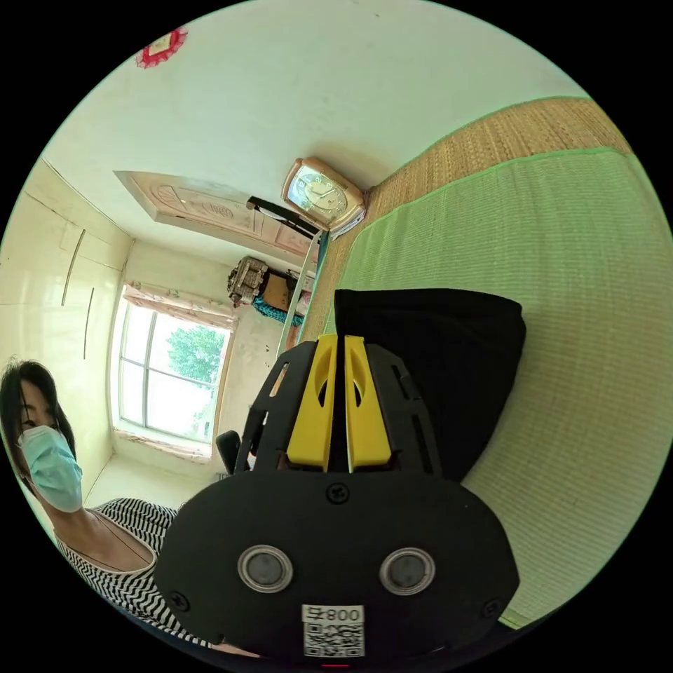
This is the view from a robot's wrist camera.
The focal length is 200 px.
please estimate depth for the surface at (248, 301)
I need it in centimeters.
Estimated at 237.5cm.
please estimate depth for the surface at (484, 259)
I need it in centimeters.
Estimated at 27.7cm.
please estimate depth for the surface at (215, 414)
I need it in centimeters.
Estimated at 305.6cm.
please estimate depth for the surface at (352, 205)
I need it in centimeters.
Estimated at 79.7cm.
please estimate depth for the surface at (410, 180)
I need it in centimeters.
Estimated at 51.4cm.
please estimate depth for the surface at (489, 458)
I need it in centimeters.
Estimated at 19.7cm.
